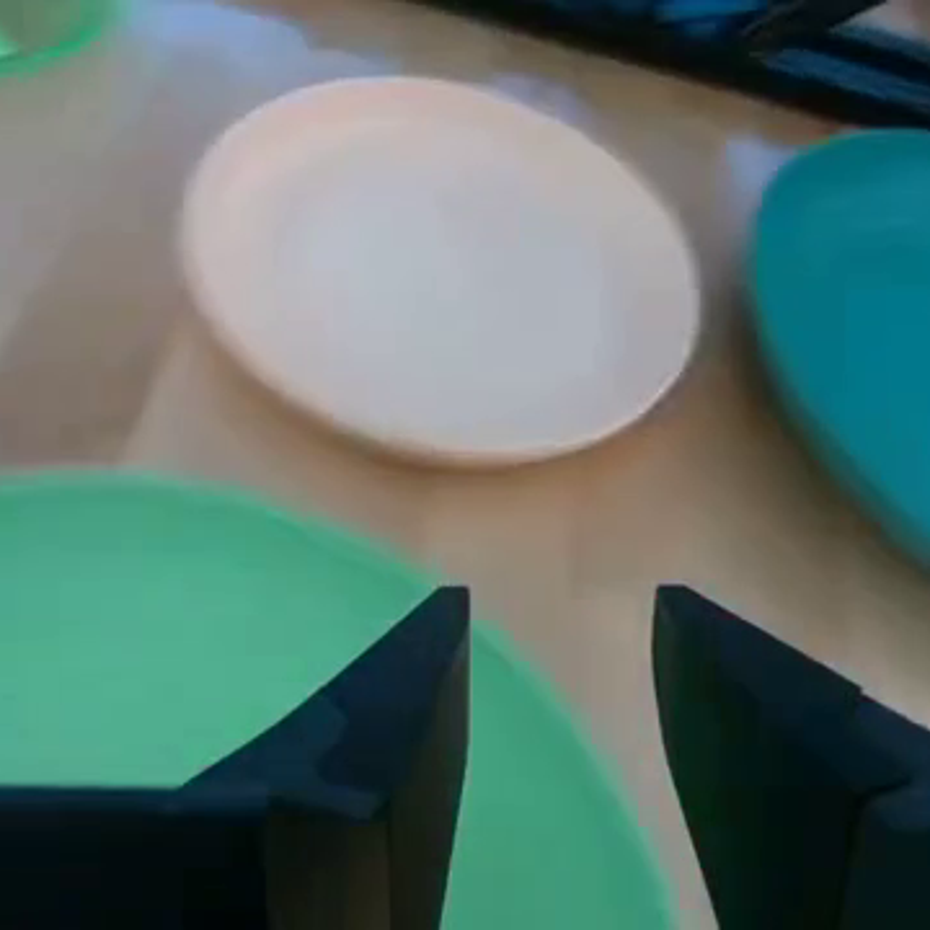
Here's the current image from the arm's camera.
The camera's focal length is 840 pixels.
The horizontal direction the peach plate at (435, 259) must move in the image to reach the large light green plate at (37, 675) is left.
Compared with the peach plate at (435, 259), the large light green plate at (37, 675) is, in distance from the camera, closer.
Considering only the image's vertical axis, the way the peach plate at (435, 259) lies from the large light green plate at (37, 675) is up.
